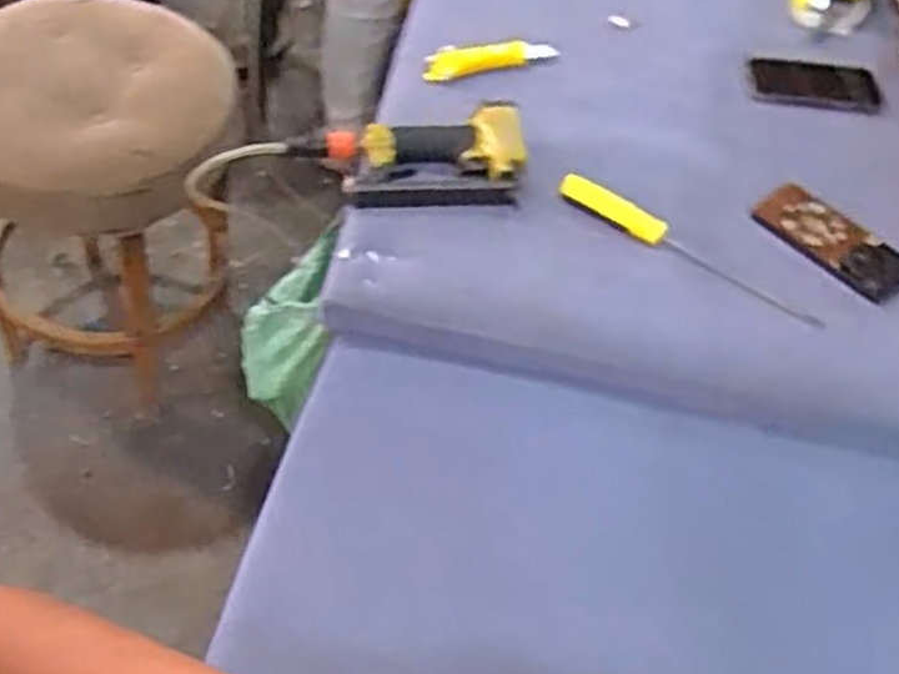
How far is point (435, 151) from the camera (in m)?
0.966
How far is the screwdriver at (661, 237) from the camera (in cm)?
93.2
